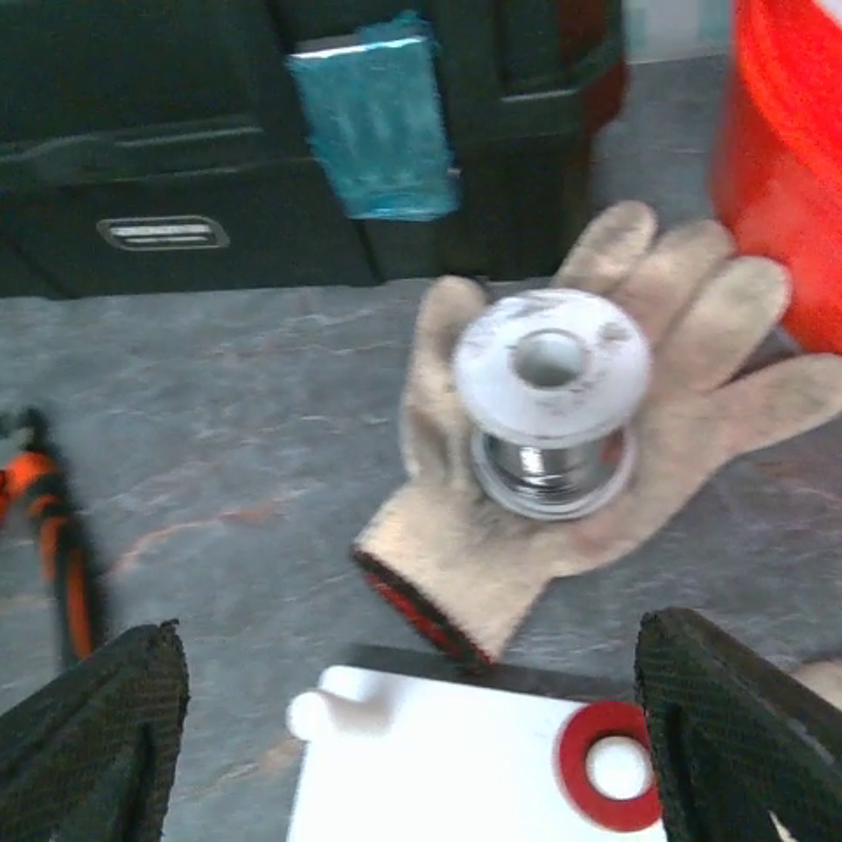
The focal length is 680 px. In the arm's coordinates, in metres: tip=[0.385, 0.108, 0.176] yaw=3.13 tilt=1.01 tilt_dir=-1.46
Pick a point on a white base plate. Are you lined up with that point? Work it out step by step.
White base plate: pixel (458, 767)
Where the gripper would land, going straight down: (490, 747)
Error right in the picture: about -0.011 m
Error up in the picture: about -0.006 m
Picture right, in the arm's axes = (cos(yaw), sin(yaw)) = (cos(3.13), sin(3.13)) = (-1.000, 0.012)
Picture up, in the arm's axes = (-sin(yaw), cos(yaw)) = (-0.012, -1.000)
Move = error right * picture right + error up * picture up = -0.011 * (-1.000, 0.012) + (-0.006) * (-0.012, -1.000) = (0.011, 0.006) m
Goal = tip + move = (0.385, 0.108) + (0.011, 0.006) = (0.396, 0.114) m
Length of the move = sqrt(0.011^2 + 0.006^2) = 0.013 m
Lined up (within 0.02 m)? 0.013 < 0.02, so yes
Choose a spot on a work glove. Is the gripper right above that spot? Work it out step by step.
Work glove: pixel (458, 562)
Where the gripper would land, going straight down: (490, 747)
Error right in the picture: about -0.007 m
Error up in the picture: about 0.063 m
Picture right, in the arm's axes = (cos(yaw), sin(yaw)) = (cos(3.13), sin(3.13)) = (-1.000, 0.012)
Picture up, in the arm's axes = (-sin(yaw), cos(yaw)) = (-0.012, -1.000)
Move = error right * picture right + error up * picture up = -0.007 * (-1.000, 0.012) + 0.063 * (-0.012, -1.000) = (0.006, -0.063) m
Goal = tip + move = (0.385, 0.108) + (0.006, -0.063) = (0.391, 0.045) m
Length of the move = sqrt(0.006^2 + (-0.063)^2) = 0.063 m
Lined up (within 0.02 m)? 0.063 >= 0.02, so no
